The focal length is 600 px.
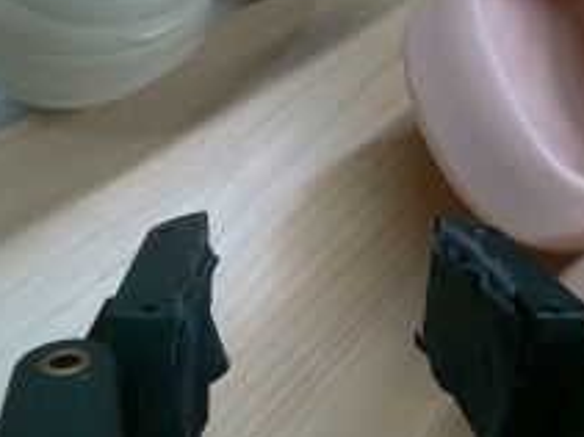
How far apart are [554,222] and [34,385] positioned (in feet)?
0.505

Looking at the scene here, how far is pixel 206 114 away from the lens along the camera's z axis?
23.1 cm

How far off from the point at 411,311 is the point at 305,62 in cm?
11.5

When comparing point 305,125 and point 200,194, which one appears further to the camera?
point 305,125

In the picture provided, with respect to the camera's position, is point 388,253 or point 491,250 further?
point 388,253

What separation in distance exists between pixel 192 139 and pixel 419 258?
0.097 m

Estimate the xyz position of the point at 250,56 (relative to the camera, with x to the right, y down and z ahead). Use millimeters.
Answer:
(-18, -67, 253)

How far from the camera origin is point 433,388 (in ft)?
0.687

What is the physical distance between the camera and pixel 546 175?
171 mm

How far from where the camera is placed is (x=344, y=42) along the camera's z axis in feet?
0.899

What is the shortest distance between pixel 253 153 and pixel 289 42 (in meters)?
0.062

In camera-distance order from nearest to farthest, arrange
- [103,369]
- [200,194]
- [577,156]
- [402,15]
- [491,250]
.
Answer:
[103,369]
[491,250]
[577,156]
[200,194]
[402,15]

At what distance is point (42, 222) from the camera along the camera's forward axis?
19.1cm

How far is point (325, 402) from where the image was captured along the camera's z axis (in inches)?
7.65

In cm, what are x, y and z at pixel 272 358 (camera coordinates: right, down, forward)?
(-0.7, 4.6, 19.5)

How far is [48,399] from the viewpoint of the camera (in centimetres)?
6.4

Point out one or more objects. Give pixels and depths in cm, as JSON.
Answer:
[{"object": "beige slippers", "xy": [62, 17], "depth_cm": 16.4}]

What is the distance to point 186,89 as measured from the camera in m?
0.234
